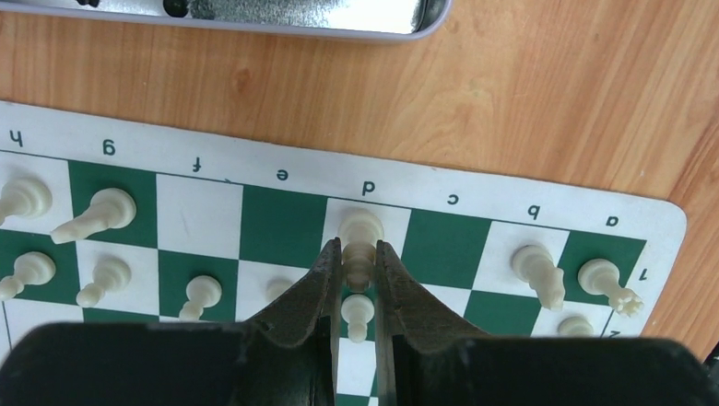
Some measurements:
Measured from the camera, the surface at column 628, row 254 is 18.5 cm away.
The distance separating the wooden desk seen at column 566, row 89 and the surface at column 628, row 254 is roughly 8.6 cm.
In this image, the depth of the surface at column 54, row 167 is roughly 16.9 cm.
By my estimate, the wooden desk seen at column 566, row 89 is 16.0 cm from the camera.
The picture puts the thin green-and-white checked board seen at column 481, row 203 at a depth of 17.6 cm.
